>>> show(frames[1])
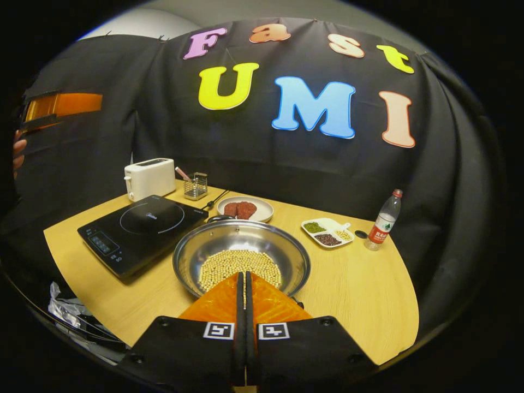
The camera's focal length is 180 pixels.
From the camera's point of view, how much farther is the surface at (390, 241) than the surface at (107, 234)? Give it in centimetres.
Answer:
23 centimeters.
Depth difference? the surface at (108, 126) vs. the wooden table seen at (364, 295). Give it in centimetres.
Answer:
43 centimeters.
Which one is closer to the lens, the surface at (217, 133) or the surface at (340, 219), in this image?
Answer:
The surface at (340, 219).
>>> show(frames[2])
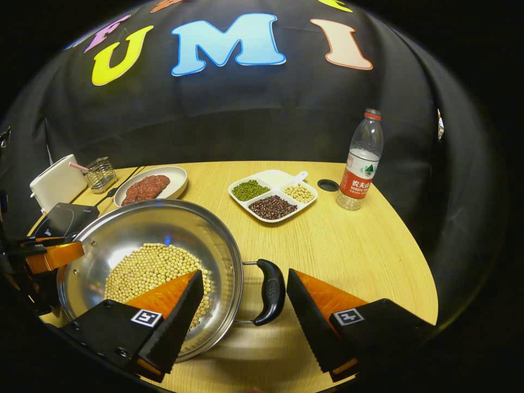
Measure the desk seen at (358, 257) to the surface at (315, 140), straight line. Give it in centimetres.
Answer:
42 centimeters.
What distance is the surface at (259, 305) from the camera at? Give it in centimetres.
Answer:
18 centimeters.
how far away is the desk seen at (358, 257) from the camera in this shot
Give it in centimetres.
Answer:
24 centimeters.
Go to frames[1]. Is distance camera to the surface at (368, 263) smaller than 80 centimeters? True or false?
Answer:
True.
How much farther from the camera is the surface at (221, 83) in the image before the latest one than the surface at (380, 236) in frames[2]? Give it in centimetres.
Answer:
42 centimeters.
